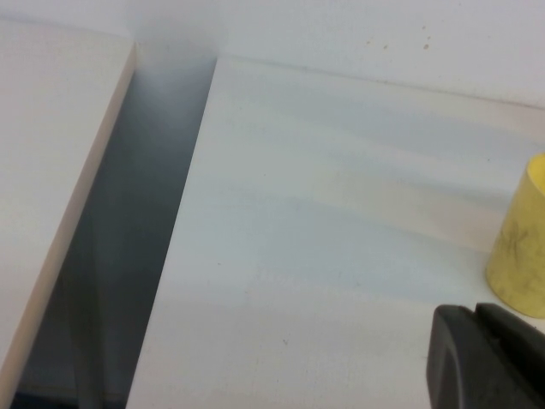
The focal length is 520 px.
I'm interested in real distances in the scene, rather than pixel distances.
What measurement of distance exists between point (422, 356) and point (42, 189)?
28.6 centimetres

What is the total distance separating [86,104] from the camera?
1.593 feet

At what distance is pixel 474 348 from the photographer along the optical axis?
0.09 metres

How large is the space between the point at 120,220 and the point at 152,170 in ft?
0.37

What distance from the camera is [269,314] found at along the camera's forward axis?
1.047 feet

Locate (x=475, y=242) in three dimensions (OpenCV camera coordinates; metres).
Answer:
(0.157, 0.029, 0.404)

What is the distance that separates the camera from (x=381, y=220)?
0.41m

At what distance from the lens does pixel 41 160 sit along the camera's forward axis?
40.7cm

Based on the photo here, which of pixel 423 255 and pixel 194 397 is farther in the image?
pixel 423 255

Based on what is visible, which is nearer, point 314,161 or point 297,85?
point 314,161

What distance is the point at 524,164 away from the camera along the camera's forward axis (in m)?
0.51

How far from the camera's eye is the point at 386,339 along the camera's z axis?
31.7 centimetres

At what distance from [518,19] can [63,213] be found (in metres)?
0.50

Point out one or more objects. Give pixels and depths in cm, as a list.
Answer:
- yellow cup [523,248]: 32.1 cm

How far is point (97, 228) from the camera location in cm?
79.3

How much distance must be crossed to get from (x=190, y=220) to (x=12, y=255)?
11.6 cm

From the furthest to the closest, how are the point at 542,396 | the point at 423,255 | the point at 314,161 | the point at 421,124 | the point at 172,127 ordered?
the point at 172,127 → the point at 421,124 → the point at 314,161 → the point at 423,255 → the point at 542,396

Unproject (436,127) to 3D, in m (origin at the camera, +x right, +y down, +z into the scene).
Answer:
(0.171, -0.081, 0.546)
